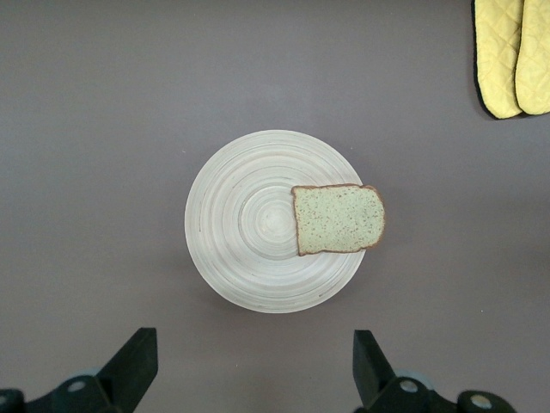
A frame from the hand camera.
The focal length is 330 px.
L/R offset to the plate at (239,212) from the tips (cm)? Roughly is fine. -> 5 cm to the left, more or less.
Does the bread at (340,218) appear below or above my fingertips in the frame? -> The bread at (340,218) appears above the fingertips in the frame.
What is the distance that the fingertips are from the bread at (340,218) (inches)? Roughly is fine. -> That's about 15 in.
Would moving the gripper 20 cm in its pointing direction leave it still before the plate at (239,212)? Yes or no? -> yes
